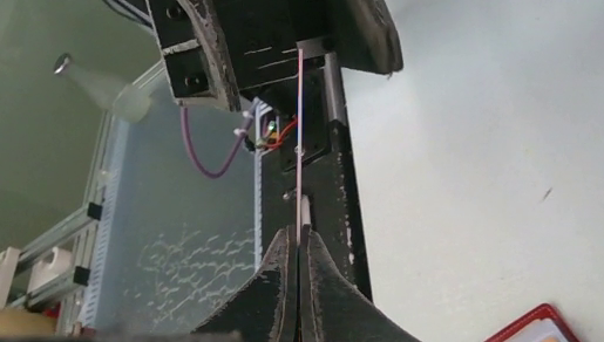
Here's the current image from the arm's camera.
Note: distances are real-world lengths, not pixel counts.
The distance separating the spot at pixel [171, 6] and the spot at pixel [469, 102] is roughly 33.8 cm.
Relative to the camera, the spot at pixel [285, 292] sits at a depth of 9.5 cm.
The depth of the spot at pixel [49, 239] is 94.1 cm.
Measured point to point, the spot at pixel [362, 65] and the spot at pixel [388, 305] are 29.7 cm apart.
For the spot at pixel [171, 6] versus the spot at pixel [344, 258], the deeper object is the spot at pixel [344, 258].
